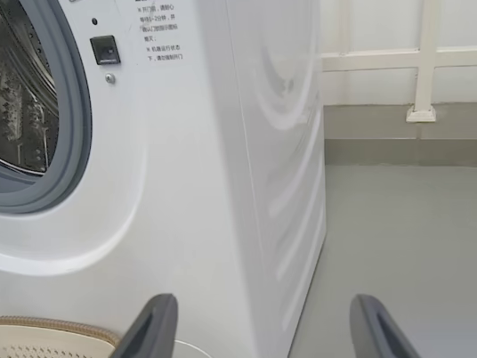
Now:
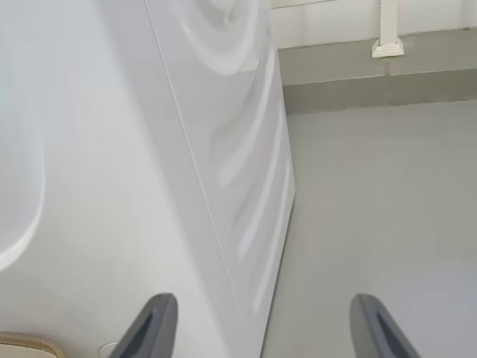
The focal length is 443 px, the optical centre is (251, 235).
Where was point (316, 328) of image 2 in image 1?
[334, 354]
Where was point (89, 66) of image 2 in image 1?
[193, 120]
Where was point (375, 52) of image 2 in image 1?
[409, 116]
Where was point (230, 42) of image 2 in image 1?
[288, 104]
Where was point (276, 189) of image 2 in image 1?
[310, 228]
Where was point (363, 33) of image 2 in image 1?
[399, 98]
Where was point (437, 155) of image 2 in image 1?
[459, 214]
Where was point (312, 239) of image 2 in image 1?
[338, 277]
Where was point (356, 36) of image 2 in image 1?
[393, 101]
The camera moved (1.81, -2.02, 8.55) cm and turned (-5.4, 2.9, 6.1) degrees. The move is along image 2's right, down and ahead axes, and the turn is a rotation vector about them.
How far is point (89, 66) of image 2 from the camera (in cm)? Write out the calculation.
In image 1: (193, 120)
Lens distortion: small
Corrected for the turn = (193, 120) rotated by (5.4, -2.9, -6.1) degrees = (153, 81)
Shift in x = 153 - 89 = 64 px
Pixels from centre = 153 - 251 = -98 px
Depth = (focal length * move right - pixels from centre * move ahead) / shift = (443 * 1.81 - (-98) * 8.55) / 64 = (801.83 - (-837.9)) / 64 = 1639.73 / 64 = 25.6 cm
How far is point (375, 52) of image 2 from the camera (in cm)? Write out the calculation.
In image 1: (409, 116)
Lens distortion: small
Corrected for the turn = (409, 116) rotated by (5.4, -2.9, -6.1) degrees = (373, 57)
Shift in y = 57 - 52 = 5 px, too small to triangulate
Estimated depth ≈ 102.1 cm
